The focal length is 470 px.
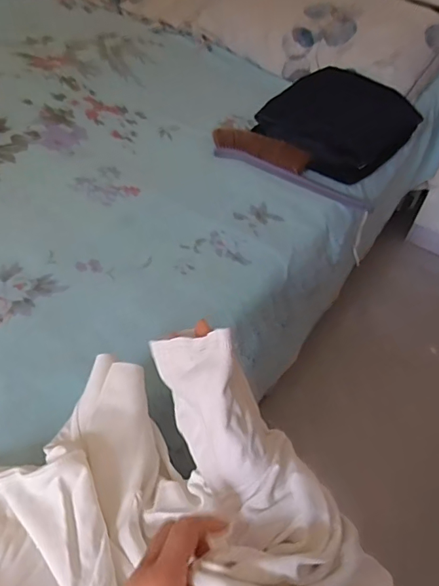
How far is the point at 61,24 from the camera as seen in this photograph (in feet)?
4.400

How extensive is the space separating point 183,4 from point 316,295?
1024 mm

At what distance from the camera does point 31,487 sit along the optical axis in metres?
0.442

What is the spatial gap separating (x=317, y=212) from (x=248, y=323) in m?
0.283

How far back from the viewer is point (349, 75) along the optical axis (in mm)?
1008

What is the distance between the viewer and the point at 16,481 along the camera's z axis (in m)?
0.446

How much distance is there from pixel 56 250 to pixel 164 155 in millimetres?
340

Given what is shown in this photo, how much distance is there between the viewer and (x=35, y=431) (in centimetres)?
54.6

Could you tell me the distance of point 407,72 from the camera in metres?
1.112

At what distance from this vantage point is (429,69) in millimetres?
1160

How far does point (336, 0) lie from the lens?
118.0 centimetres

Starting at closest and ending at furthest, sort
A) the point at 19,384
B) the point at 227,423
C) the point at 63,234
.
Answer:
the point at 227,423
the point at 19,384
the point at 63,234

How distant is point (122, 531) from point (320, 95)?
89.3 cm

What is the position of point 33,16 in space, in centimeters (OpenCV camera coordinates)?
(-54.0, -80.5, 135.6)

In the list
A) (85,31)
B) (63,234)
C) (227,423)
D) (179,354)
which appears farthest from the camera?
(85,31)

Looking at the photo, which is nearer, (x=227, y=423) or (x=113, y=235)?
(x=227, y=423)

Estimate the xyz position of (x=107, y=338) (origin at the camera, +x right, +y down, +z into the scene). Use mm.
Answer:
(-154, 63, 645)

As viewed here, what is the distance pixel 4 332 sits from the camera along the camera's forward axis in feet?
2.104

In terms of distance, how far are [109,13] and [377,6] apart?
0.773 meters

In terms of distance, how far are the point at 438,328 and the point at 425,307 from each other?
7.7cm

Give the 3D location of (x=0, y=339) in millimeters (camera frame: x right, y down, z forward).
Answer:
(-298, 63, 633)

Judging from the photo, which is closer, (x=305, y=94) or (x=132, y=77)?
(x=305, y=94)
